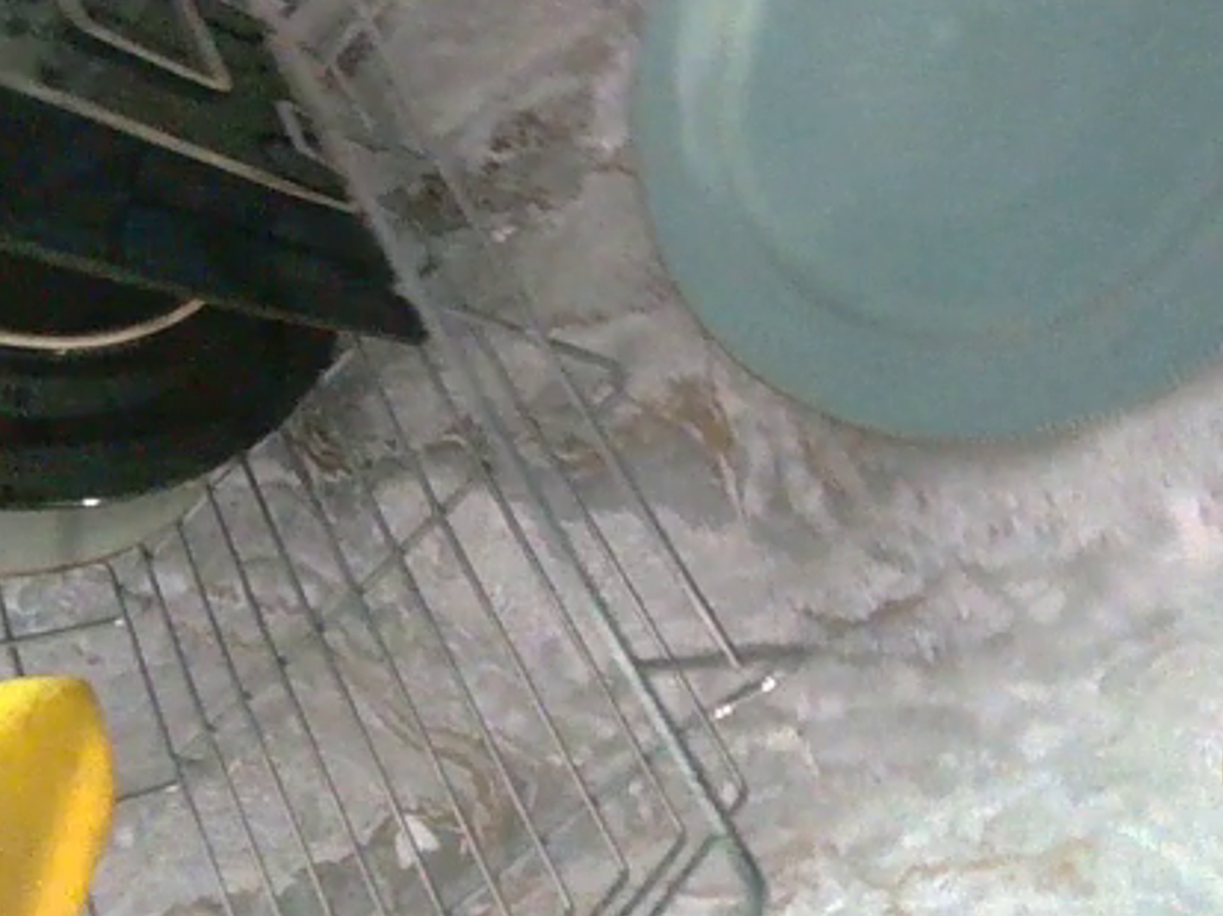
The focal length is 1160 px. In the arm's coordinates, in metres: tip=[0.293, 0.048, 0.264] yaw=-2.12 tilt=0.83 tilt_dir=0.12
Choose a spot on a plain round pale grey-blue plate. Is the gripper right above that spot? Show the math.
Plain round pale grey-blue plate: at (1020, 75)
Going straight down, the gripper lands at: (1218, 556)
Gap right in the picture ≈ -0.039 m
Gap up in the picture ≈ 0.139 m
Picture right, in the arm's axes = (cos(yaw), sin(yaw)) = (cos(-2.12), sin(-2.12)) = (-0.522, -0.853)
Picture up, in the arm's axes = (-sin(yaw), cos(yaw)) = (0.853, -0.522)
Move = gap right × picture right + gap up × picture up = -0.039 × (-0.522, -0.853) + 0.139 × (0.853, -0.522) = (0.139, -0.039) m
Target = tip + move = (0.293, 0.048) + (0.139, -0.039) = (0.432, 0.009) m
Length of the move = √(0.139² + (-0.039)²) = 0.144 m
Lined up (within 0.02 m)? 0.144 ≥ 0.02, so no
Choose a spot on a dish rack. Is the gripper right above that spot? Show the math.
Dish rack: at (423, 675)
Going straight down, the gripper lands at: (1218, 556)
Gap right in the picture ≈ -0.280 m
Gap up in the picture ≈ -0.047 m
Picture right, in the arm's axes = (cos(yaw), sin(yaw)) = (cos(-2.12), sin(-2.12)) = (-0.522, -0.853)
Picture up, in the arm's axes = (-sin(yaw), cos(yaw)) = (0.853, -0.522)
Move = gap right × picture right + gap up × picture up = -0.280 × (-0.522, -0.853) + (-0.047) × (0.853, -0.522) = (0.106, 0.263) m
Target = tip + move = (0.293, 0.048) + (0.106, 0.263) = (0.399, 0.311) m
Length of the move = √(0.106² + 0.263²) = 0.284 m
Lined up (within 0.02 m)? 0.284 ≥ 0.02, so no
